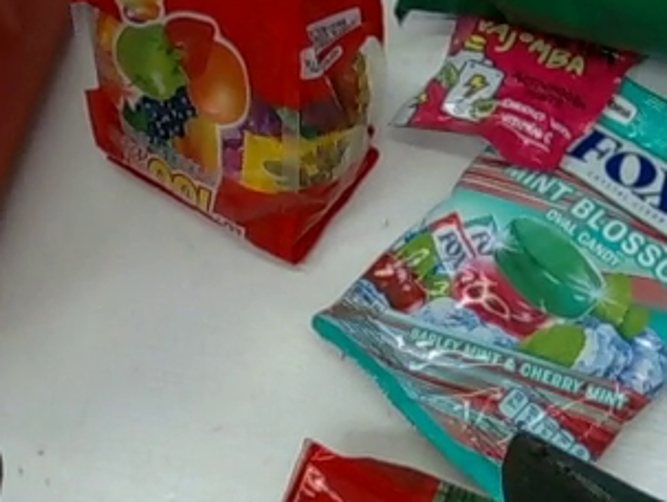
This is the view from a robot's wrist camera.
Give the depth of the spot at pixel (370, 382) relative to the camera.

40.0 cm

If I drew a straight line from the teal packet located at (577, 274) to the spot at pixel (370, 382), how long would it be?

10.3 cm

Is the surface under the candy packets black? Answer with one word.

No

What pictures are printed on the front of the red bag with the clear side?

It has pictures of colorful fruit, including a green one and a bunch of dark grapes.

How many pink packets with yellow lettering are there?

Just one

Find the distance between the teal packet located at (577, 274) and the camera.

36.4 cm

